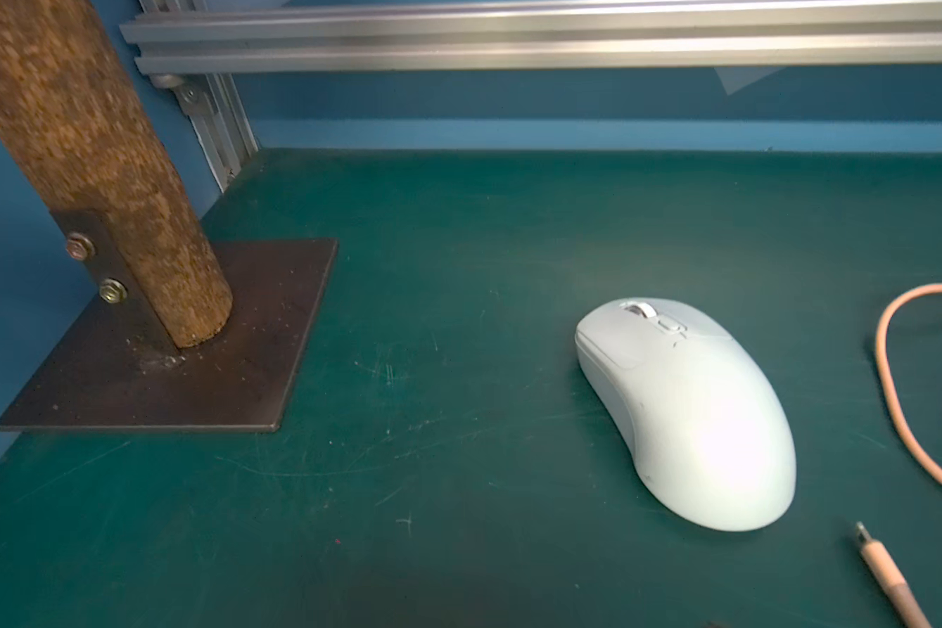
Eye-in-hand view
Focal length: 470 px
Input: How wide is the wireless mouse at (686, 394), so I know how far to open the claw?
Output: 6.0 centimeters
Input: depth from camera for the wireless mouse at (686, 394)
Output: 18.8 centimeters
